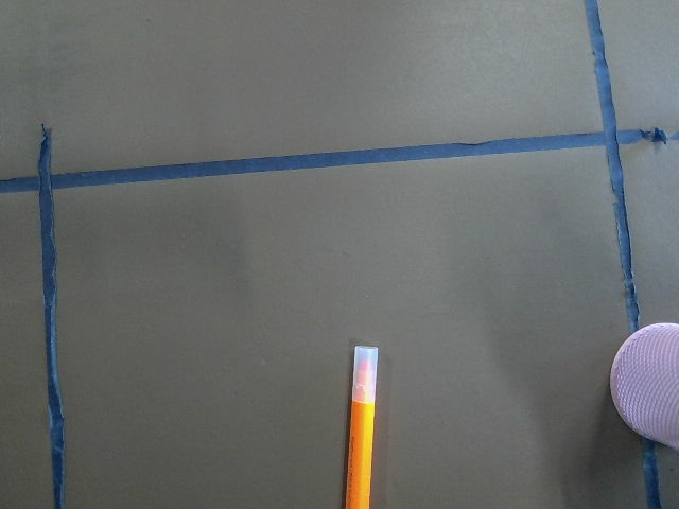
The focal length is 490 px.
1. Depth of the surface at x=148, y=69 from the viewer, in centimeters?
34.9 cm.
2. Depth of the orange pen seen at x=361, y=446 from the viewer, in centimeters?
32.9 cm.
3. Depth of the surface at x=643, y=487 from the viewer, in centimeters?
33.8 cm.
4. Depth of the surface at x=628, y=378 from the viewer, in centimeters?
32.9 cm.
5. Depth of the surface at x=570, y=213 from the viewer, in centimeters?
35.1 cm.
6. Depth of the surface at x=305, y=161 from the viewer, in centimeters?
34.8 cm.
